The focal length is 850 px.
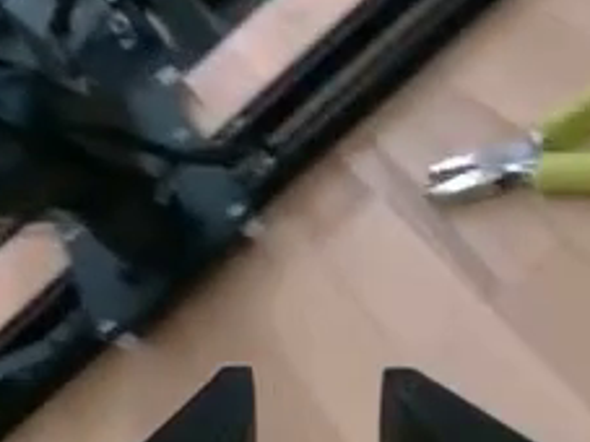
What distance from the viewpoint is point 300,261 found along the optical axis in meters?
0.487

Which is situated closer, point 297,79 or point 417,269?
point 417,269

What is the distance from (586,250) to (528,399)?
7.5cm

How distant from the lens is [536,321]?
1.264 feet

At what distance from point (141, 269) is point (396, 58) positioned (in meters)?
0.203

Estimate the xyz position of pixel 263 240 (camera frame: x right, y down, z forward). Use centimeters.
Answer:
(-2.0, 1.2, 51.6)

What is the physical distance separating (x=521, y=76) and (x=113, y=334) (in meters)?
0.281

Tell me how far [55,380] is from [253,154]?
19.3cm

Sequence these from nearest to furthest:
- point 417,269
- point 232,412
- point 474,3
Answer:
1. point 232,412
2. point 417,269
3. point 474,3

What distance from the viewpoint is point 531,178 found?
417mm

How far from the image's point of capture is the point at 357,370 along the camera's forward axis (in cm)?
42.2

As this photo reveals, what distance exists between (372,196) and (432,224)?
49 mm

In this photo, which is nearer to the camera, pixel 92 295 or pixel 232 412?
pixel 232 412

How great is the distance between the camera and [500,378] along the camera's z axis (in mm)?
378

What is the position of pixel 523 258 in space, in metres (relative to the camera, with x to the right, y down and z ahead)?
(0.108, 0.018, 0.408)

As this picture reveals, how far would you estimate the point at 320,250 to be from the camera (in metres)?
0.484

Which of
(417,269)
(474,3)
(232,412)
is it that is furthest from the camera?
(474,3)

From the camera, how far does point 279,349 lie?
1.500ft

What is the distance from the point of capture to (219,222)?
508 millimetres

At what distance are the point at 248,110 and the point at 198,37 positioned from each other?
1.479 metres

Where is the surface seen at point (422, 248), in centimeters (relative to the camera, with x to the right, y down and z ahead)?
(6.6, 1.5, 44.5)

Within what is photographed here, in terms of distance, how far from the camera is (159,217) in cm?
51.4
